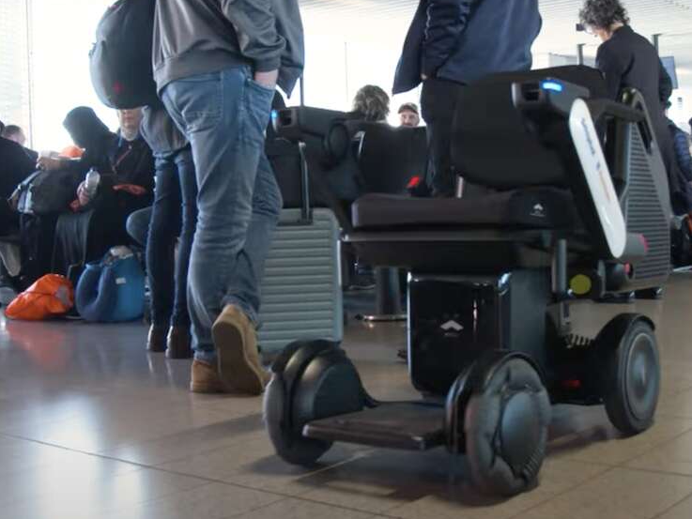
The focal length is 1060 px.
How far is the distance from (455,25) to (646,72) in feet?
7.42

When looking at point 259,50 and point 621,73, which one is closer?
point 259,50

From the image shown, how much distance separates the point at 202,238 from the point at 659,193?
1.19 metres

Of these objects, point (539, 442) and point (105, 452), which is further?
point (105, 452)

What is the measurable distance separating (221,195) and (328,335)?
40.2 inches

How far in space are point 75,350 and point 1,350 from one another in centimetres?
31

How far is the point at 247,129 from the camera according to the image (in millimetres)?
2813

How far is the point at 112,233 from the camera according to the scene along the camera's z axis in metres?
5.51

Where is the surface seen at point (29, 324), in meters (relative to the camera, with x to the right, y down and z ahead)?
(-1.52, 0.31, 5.12)

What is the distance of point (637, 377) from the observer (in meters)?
2.21

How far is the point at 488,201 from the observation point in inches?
78.6

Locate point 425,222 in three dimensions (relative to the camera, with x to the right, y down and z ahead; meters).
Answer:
(0.16, -0.07, 2.07)

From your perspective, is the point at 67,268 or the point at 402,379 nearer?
the point at 402,379

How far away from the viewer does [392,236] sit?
2131 millimetres

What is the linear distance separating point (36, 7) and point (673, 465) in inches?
500

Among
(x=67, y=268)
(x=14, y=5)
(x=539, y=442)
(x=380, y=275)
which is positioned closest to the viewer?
(x=539, y=442)

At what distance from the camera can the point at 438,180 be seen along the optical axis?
10.2 ft

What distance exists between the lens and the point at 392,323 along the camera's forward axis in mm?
4704

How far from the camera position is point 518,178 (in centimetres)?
236

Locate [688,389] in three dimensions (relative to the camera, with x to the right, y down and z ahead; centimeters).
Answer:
(90, 34, 276)

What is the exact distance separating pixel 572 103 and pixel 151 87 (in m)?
1.67

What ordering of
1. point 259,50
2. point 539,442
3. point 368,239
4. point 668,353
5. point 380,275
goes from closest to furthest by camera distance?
point 539,442, point 368,239, point 259,50, point 668,353, point 380,275

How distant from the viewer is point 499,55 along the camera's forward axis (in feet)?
10.5
